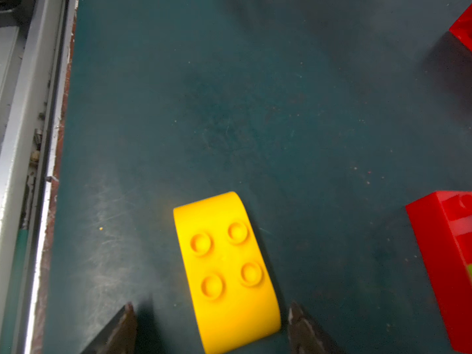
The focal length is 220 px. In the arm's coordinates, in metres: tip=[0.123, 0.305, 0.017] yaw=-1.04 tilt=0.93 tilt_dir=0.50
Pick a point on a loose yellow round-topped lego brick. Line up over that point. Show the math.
Loose yellow round-topped lego brick: at (223, 272)
Going straight down, the gripper lands at: (206, 319)
Offset right in the image ≈ 0.007 m
Offset up in the image ≈ 0.017 m
Image right, in the arm's axes = (cos(yaw), sin(yaw)) = (cos(-1.04), sin(-1.04)) = (0.506, -0.862)
Image up, in the arm's axes = (-sin(yaw), cos(yaw)) = (0.862, 0.506)
Move = offset right × image right + offset up × image up = 0.007 × (0.506, -0.862) + 0.017 × (0.862, 0.506) = (0.018, 0.003) m
New position = tip + move = (0.123, 0.305) + (0.018, 0.003) = (0.141, 0.308) m
Length of the move = √(0.018² + 0.003²) = 0.018 m
Lined up to begin with (within 0.02 m)? 0.018 < 0.02, so yes
